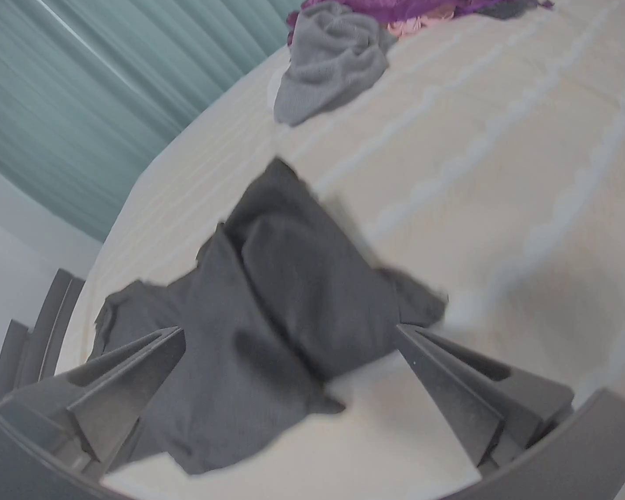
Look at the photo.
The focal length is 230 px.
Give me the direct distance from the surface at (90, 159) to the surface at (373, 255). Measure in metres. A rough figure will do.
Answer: About 2.11 metres, straight-line.
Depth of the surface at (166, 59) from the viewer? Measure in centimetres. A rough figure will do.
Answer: The depth is 89 centimetres.
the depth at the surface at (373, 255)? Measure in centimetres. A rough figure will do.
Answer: 15 centimetres.
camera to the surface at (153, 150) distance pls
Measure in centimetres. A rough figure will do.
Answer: Maybe 130 centimetres.
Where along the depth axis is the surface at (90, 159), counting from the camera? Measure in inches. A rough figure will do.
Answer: Approximately 46 inches.
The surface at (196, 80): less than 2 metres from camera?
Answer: yes
